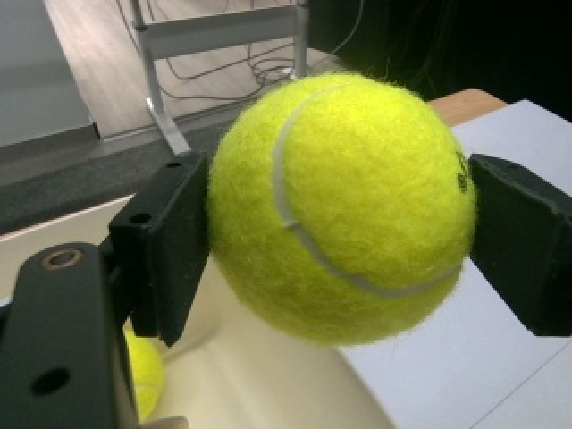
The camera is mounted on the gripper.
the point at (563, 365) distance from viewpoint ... 0.30 m
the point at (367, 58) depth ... 1.92 m
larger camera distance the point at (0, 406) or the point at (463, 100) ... the point at (463, 100)
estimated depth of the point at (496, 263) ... 0.09 m
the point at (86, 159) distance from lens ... 1.59 m
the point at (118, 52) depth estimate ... 2.37 m
